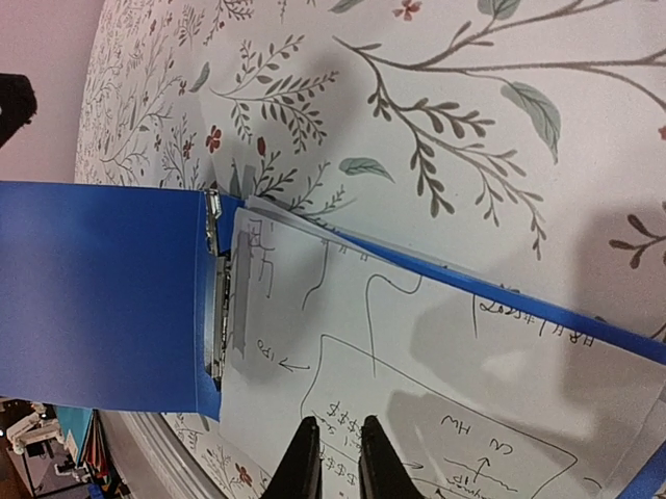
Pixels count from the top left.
### The surface at (322, 139) vs the surface at (530, 107): how much deeper into the scene is the first, in millimeters? Format: JSON
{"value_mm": 53}

### How far does the surface at (339, 472) lie from the point of view of this shot, in millimeters? Format: JSON
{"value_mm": 144}

### Say the depth of the surface at (348, 203). Give it in millimeters. Format: JSON
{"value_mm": 135}

### Would you say the surface at (250, 261) lies more than 400 millimetres from where the camera is? Format: JSON
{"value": false}

